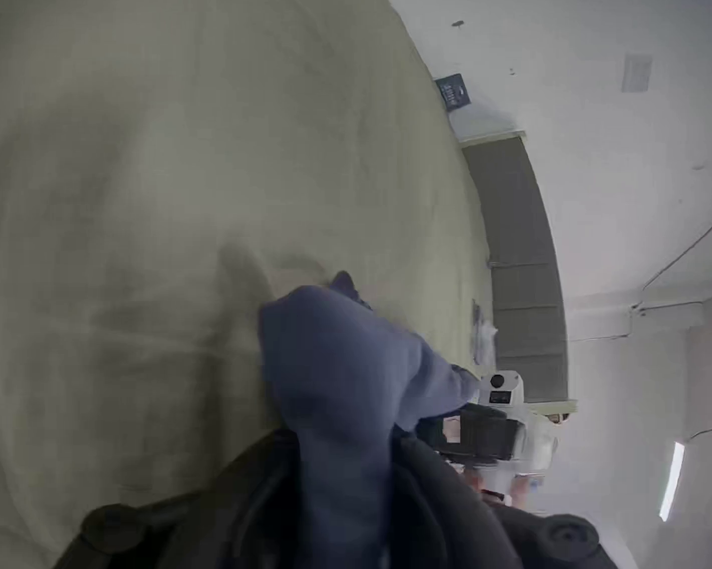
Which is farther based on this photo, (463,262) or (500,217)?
(500,217)

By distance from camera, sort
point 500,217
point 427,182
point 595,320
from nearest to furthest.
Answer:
point 427,182, point 500,217, point 595,320

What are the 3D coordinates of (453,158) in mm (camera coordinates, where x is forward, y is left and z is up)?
(724, -274, 356)

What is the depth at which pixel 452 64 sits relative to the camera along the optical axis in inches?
32.90

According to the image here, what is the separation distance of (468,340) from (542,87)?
1124mm

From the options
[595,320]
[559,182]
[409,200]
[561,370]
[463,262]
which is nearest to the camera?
[409,200]

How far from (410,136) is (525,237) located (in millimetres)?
830

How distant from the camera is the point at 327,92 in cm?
14.9

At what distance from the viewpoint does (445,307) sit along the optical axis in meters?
0.388

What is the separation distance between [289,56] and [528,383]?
3.374ft

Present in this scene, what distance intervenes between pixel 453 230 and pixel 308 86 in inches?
16.76

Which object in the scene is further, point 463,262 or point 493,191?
point 493,191

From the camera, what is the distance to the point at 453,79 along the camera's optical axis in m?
0.903

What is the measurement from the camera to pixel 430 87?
66.7cm

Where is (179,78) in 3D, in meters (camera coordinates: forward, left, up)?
(0.063, 0.055, 0.067)

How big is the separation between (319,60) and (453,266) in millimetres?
395

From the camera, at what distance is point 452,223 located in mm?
510

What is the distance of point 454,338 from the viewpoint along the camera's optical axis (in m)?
0.443

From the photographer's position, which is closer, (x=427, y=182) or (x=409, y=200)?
(x=409, y=200)

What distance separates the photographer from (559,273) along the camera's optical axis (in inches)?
33.59

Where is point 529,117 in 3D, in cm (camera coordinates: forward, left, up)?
(101.0, -79.8, 77.4)

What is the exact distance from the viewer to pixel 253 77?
0.307ft

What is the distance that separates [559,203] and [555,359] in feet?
4.385
